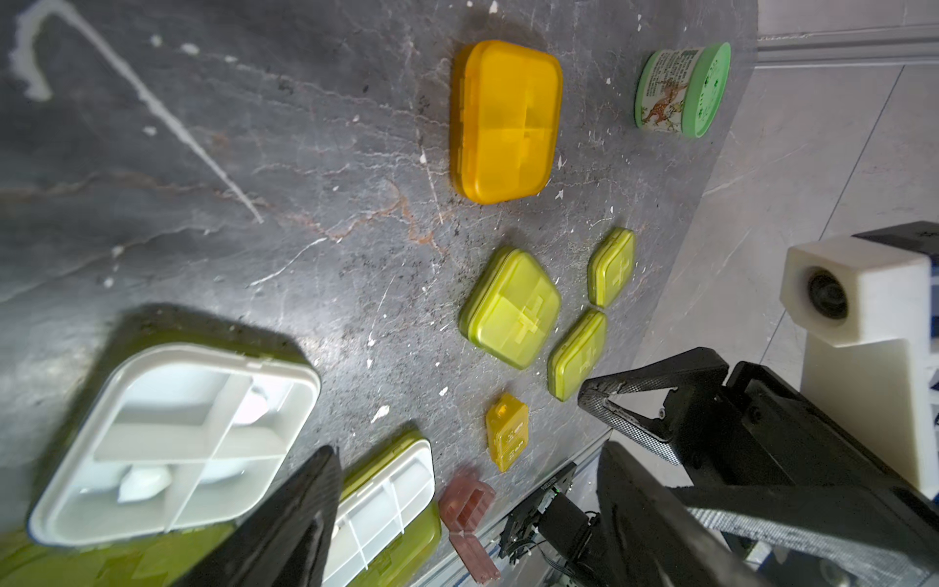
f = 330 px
Question: Give me the side offset to the green lid at 513,304, measured from the fingertips. Give it in mm. Roughly is fine.
Answer: Right: 31 mm

Question: Give me the side offset to the green-lidded jar at 682,82, measured from the fingertips. Give it in mm. Roughly is fine.
Answer: Right: 173 mm

Question: Give me the side offset to the white four-cell tray at 197,414, measured from the fingertips. Give it in mm. Roughly is fine.
Answer: Left: 95 mm

Question: Estimate how far from the lens the white four-cell tray at 197,414 is. Give it in mm. Roughly is fine.
Answer: About 114 mm

